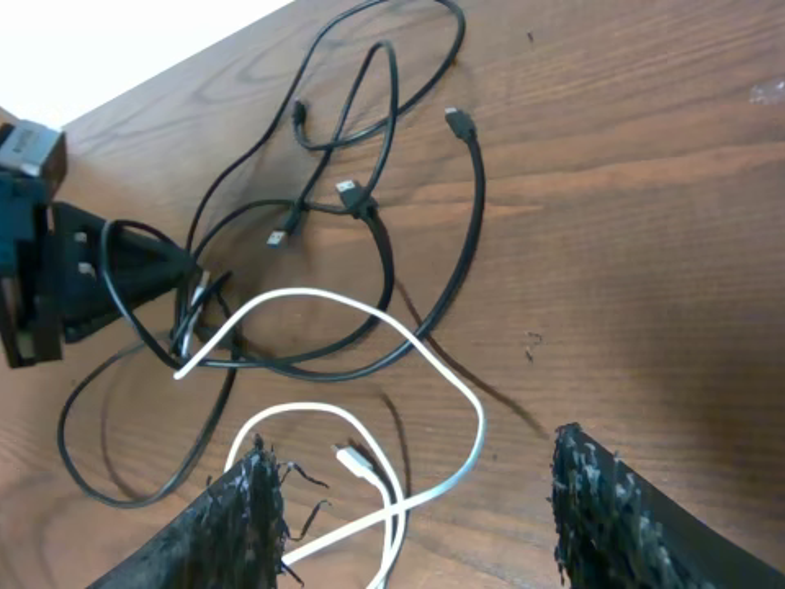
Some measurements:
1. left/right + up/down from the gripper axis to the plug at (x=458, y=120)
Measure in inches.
right 1.4 inches, up 1.2 inches
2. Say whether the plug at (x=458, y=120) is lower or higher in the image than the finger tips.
higher
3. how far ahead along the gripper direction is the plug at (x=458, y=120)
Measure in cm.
28.1 centimeters
